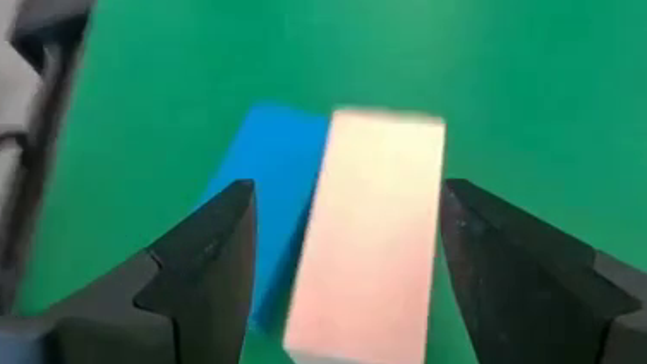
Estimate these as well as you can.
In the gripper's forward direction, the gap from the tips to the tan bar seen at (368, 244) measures 1 centimetre.
